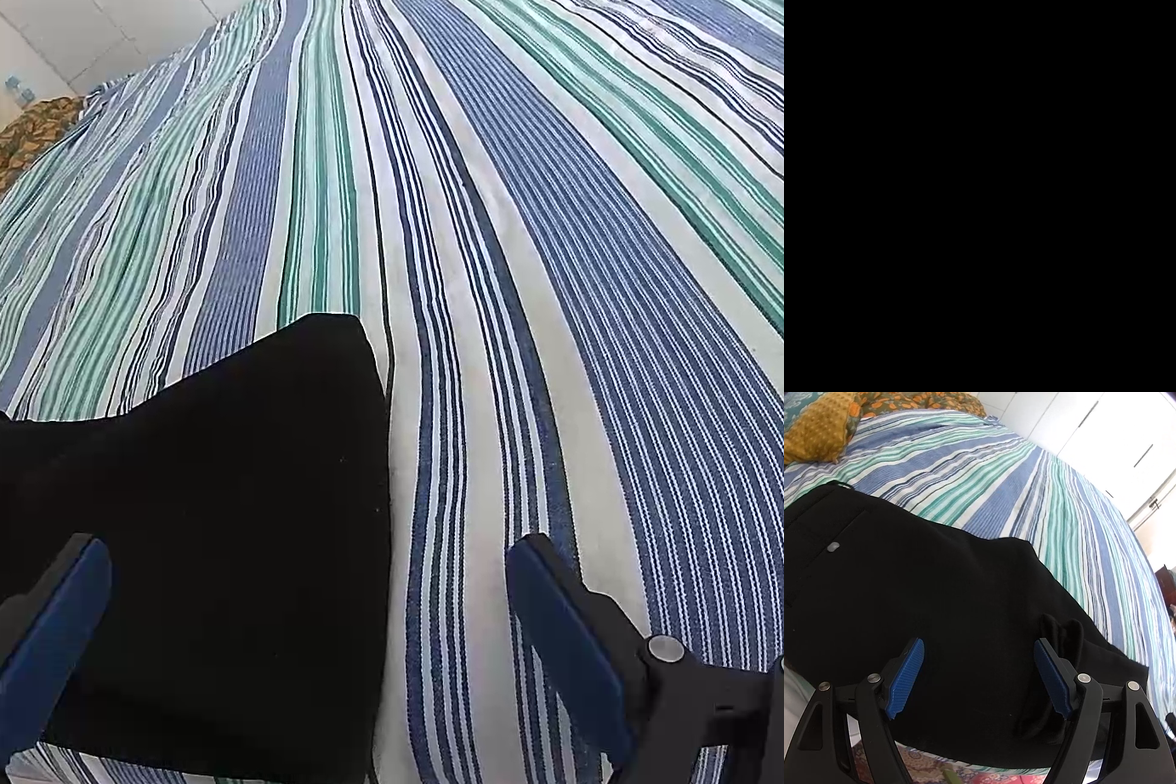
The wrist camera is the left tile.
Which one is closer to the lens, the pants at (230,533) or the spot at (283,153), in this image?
pants at (230,533)

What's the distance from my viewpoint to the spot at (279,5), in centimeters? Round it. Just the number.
91

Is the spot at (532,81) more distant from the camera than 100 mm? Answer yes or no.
yes

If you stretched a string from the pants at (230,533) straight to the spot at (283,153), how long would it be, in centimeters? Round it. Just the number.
34

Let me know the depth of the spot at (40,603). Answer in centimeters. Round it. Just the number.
7

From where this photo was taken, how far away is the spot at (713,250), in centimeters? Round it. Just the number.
18

